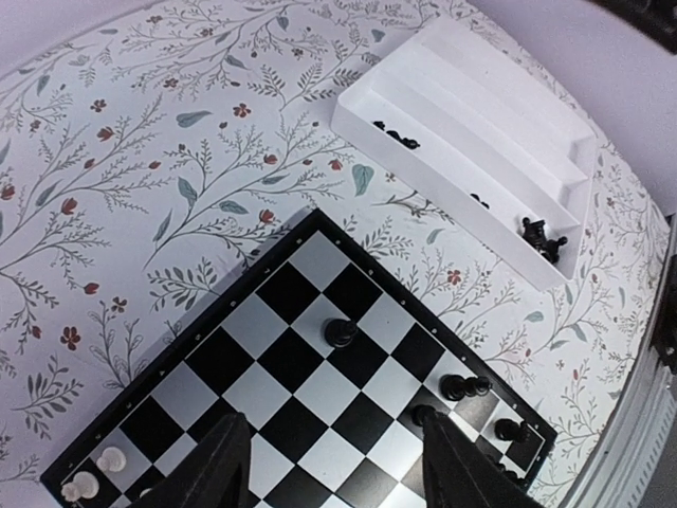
- find the forward offset of the black pawn at (x=340, y=330) from the fingertips along the tool axis
A rough figure will do.
- 119 mm
- how far in front of the tool tip is the board at (x=336, y=443), along the approach
A rough figure will do.
- 71 mm
- Does aligning the hand with the white tray at (x=445, y=89) involve moving right? Reply YES or NO.
- YES
- Along the gripper's pointing direction, how far is the fingertip plane from the white tray at (x=445, y=89)? A rough figure will do.
- 352 mm
- Please give the horizontal and the vertical move that line up the jaws with the board at (x=336, y=443). A rough figure will do.
- 0 mm to the right / 113 mm down
- Seen from my wrist camera, is the white tray at (x=445, y=89) above or below my line, and how far? A rough figure will do.
- 91 mm up
